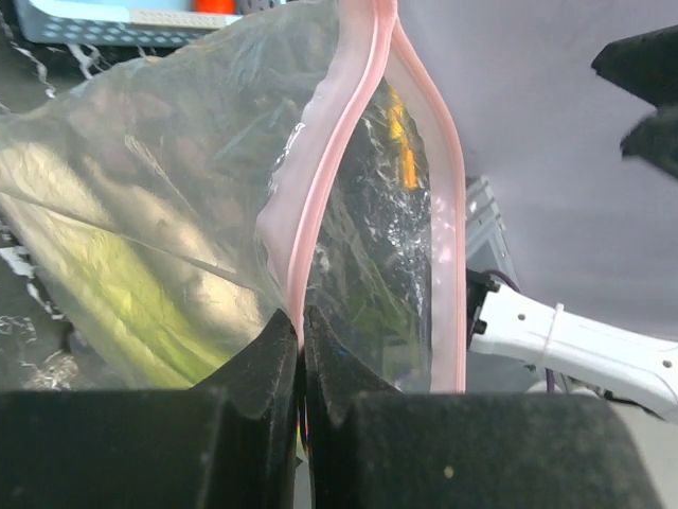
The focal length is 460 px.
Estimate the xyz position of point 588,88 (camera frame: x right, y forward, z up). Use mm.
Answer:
(300, 571, 200)

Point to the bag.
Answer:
(116, 292)

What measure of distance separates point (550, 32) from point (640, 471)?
64.3 centimetres

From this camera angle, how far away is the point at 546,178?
671mm

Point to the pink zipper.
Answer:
(334, 138)

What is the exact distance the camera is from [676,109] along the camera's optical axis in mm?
148

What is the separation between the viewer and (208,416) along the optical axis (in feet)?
0.11

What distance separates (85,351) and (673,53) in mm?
427

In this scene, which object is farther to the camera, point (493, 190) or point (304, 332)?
point (493, 190)

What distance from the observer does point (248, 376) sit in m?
0.08

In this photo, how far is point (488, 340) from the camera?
449 millimetres

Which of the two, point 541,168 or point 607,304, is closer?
point 541,168

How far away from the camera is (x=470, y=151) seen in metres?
0.72

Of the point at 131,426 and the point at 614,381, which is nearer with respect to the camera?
the point at 131,426

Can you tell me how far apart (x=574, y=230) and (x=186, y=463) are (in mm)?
748

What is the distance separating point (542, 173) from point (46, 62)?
61.4 centimetres

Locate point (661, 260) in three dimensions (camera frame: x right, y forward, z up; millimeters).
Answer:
(426, 630, -8)

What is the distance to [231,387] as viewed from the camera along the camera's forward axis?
0.08 meters

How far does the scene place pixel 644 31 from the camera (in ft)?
1.66
